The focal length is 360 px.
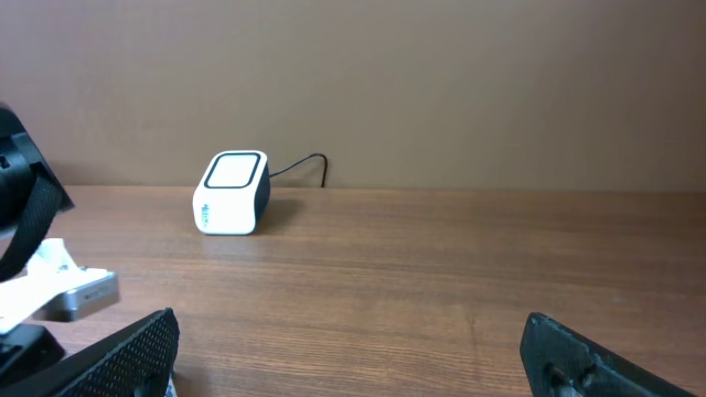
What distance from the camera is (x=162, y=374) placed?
88mm

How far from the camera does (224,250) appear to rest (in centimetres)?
47.4

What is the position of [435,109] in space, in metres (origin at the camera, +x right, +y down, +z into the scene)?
(0.135, -0.138, 0.563)

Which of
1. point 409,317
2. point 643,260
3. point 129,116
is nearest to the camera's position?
point 409,317

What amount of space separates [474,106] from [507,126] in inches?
2.45

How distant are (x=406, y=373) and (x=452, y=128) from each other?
1.299 feet

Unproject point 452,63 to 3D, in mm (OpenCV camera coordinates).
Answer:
(153, -199, 530)

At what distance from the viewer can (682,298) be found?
0.36 m

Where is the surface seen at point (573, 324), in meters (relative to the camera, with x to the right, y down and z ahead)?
(0.209, 0.119, 0.332)

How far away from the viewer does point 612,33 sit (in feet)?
1.58

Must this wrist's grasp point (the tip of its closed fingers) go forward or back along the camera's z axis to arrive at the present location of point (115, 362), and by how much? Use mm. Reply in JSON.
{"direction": "back", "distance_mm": 24}

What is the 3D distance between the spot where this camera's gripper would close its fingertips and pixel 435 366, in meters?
0.24

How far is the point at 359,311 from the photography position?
0.36 meters

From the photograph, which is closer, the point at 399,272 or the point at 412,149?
the point at 399,272

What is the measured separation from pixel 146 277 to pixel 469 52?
1.731 ft

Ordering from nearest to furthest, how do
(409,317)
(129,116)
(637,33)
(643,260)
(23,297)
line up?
(23,297) < (409,317) < (643,260) < (637,33) < (129,116)

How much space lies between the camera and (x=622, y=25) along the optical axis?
478mm

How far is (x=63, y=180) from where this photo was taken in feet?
2.39

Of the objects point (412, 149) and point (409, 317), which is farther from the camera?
point (412, 149)

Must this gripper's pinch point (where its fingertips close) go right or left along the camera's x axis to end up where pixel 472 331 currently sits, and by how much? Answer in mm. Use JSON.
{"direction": "right", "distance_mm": 114}

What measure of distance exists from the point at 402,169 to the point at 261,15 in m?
0.33

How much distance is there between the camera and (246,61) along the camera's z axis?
0.57 metres

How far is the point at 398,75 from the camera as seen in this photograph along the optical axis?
1.797 feet

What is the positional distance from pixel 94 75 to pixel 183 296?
18.56 inches

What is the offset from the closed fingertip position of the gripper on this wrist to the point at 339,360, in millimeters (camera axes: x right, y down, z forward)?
(-9, 106, 214)

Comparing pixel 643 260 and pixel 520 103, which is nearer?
pixel 643 260
